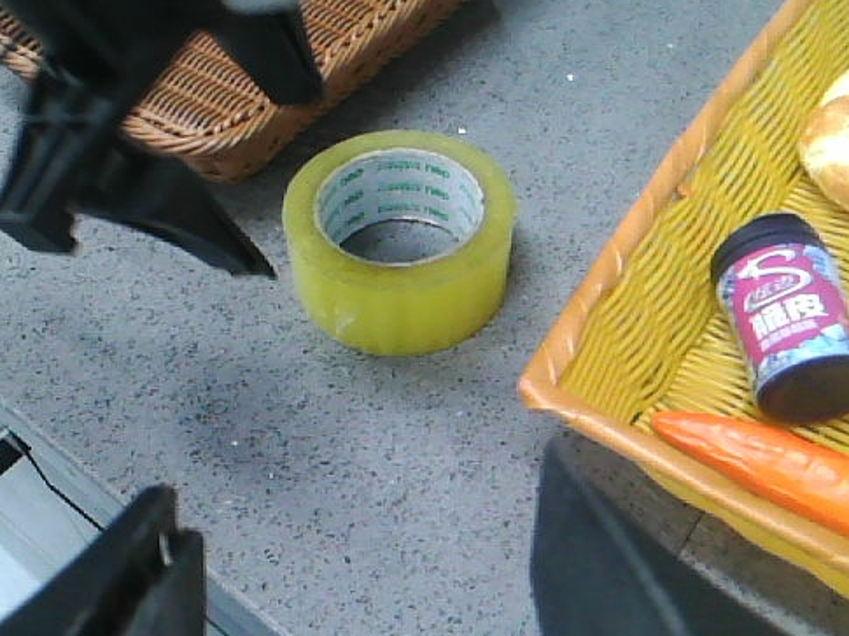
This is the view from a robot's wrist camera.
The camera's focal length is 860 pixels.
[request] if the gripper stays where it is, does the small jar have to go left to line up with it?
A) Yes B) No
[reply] A
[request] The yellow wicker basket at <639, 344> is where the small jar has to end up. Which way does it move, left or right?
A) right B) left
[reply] B
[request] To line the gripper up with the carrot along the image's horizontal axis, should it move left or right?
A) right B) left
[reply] A
